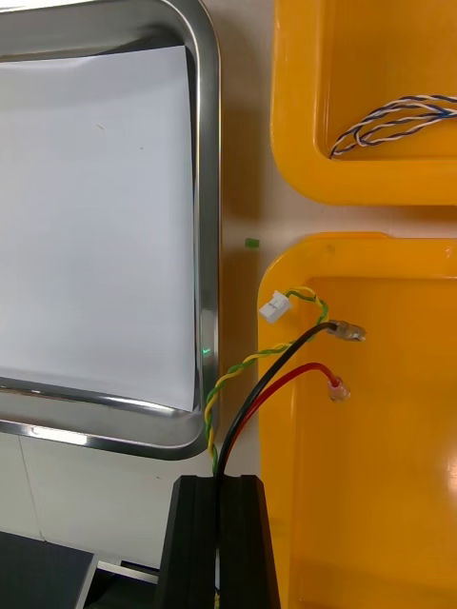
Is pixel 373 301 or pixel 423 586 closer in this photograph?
pixel 373 301

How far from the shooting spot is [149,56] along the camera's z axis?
192 mm

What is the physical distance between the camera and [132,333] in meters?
0.25

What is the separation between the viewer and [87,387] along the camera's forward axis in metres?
0.27

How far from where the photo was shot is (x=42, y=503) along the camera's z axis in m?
0.33

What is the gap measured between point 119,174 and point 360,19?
14.3 cm

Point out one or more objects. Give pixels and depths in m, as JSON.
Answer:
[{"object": "tray", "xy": [207, 191], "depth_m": 0.181}]

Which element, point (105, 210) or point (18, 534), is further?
point (18, 534)

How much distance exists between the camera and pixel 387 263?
0.14 m

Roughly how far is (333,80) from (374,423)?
19.2 cm

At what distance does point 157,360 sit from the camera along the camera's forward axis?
0.819 ft

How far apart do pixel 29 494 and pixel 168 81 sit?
344 millimetres

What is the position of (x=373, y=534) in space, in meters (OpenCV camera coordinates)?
(0.104, 0.156, 0.252)

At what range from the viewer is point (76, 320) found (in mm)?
255

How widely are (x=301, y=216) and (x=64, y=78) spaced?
6.04 inches

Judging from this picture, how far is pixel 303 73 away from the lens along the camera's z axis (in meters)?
0.13

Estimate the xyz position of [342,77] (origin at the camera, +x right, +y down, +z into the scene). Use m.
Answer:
(0.059, -0.109, 0.179)
